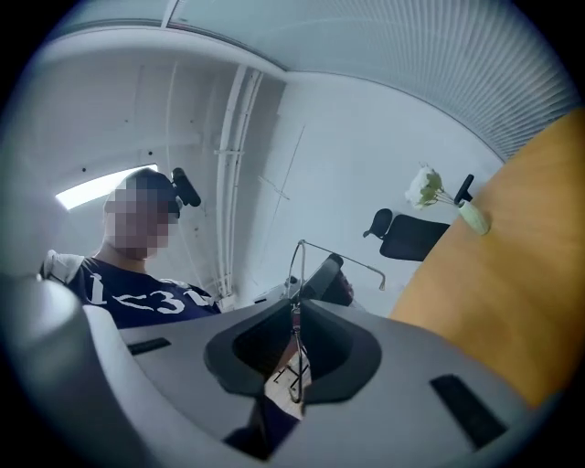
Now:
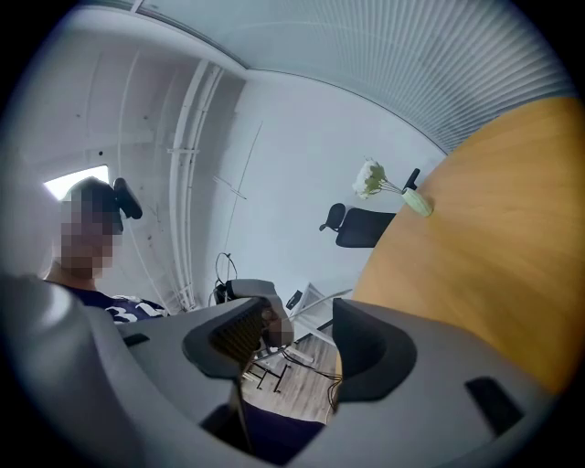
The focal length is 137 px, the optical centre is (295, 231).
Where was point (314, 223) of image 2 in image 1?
[359, 229]
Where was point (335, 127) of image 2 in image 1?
[383, 127]
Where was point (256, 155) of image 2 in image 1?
[300, 157]
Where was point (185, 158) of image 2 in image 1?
[231, 159]
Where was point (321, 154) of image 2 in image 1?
[368, 155]
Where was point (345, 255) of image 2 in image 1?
[390, 265]
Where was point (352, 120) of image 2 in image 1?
[400, 119]
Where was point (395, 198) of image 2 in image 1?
[449, 209]
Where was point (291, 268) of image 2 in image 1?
hidden
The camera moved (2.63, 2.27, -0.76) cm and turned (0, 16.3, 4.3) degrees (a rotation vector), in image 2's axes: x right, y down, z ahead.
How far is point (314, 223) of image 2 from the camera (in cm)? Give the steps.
Same point in image 1: (359, 229)
Lens distortion: small
With the camera's turn undone = (359, 229) rotated by (0, -16.3, -4.3) degrees = (316, 226)
Parallax in y = 226 − 223 = 3 px, too small to triangulate
Depth ≈ 142.9 cm
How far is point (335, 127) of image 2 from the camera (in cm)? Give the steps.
Same point in image 1: (383, 127)
Lens distortion: too large to triangulate
Depth ≈ 100.8 cm
